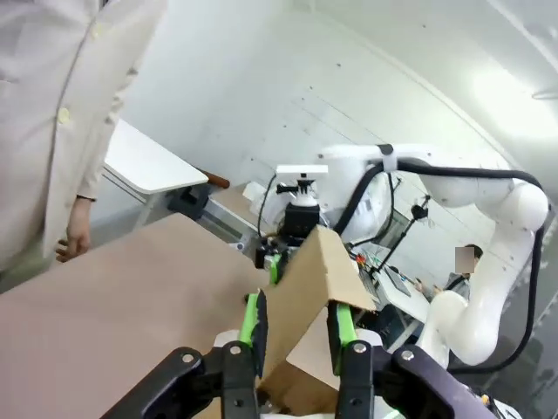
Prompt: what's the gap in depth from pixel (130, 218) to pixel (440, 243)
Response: 0.97 m.

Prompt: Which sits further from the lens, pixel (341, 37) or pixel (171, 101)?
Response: Pixel (341, 37).

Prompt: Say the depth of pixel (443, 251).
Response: 3.24 m.

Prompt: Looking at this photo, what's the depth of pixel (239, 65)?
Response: 2.79 m.

